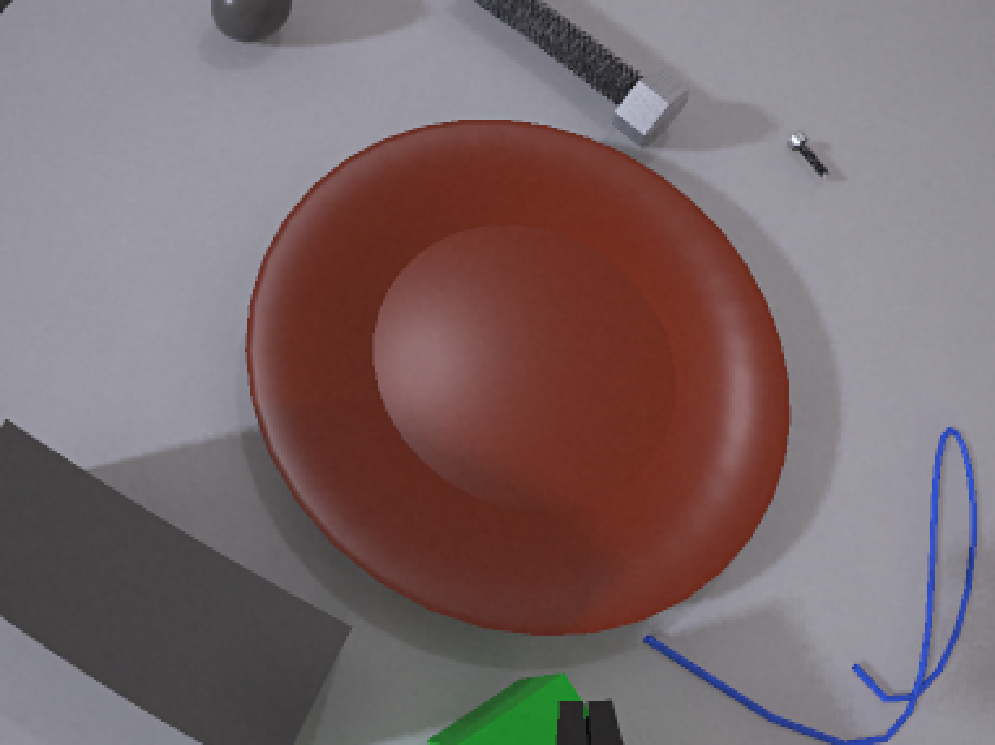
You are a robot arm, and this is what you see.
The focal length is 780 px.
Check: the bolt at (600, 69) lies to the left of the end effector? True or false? False
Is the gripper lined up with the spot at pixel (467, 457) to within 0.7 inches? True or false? False
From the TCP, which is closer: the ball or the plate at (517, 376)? plate
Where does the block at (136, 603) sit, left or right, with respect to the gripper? left
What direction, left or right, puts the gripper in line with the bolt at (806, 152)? right
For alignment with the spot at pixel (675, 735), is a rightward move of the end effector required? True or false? True
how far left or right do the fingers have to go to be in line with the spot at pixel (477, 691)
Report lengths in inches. left by 1.1
